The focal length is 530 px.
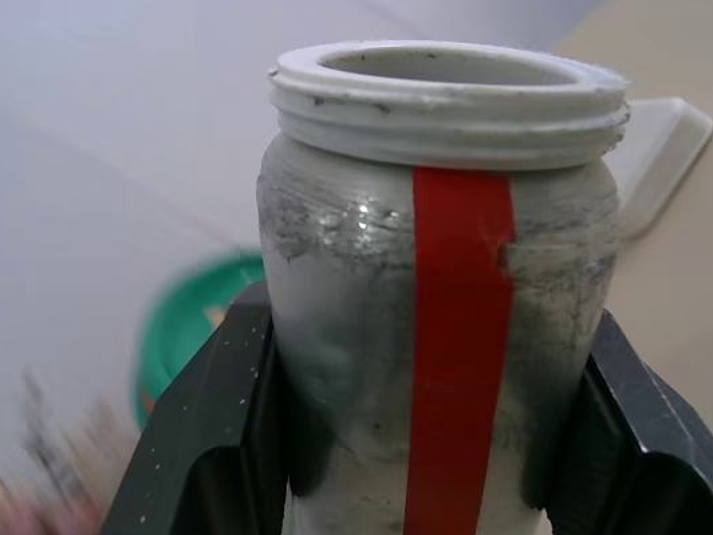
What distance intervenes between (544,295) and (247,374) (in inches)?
1.40

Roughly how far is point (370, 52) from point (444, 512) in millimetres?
64

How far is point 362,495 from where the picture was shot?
2.71 inches

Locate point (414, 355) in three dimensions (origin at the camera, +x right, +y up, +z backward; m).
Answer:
(0.006, -0.010, -0.058)

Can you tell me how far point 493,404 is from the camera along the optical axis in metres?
0.061

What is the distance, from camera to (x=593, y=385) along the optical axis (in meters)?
0.065

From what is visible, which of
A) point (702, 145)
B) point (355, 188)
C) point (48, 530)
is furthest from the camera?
point (48, 530)

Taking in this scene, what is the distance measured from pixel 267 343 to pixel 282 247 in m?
0.015

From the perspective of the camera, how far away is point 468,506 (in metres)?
0.069

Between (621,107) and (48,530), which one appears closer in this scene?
(621,107)

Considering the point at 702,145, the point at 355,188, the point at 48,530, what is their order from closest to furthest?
the point at 355,188 → the point at 702,145 → the point at 48,530

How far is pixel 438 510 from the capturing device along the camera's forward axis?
2.70 inches

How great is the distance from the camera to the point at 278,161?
0.212ft

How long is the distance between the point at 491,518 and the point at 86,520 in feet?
1.568

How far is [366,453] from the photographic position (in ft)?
0.212

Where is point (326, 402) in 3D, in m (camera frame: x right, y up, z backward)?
(-0.004, -0.016, -0.064)

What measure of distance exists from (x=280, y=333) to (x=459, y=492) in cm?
3.0

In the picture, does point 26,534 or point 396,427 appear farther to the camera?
point 26,534

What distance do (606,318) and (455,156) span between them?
3.7cm

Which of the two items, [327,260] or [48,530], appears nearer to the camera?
[327,260]

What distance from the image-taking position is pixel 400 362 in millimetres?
59

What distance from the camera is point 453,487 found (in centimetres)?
6.6

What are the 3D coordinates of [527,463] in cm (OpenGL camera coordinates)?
(2.2, -2.5, -6.7)
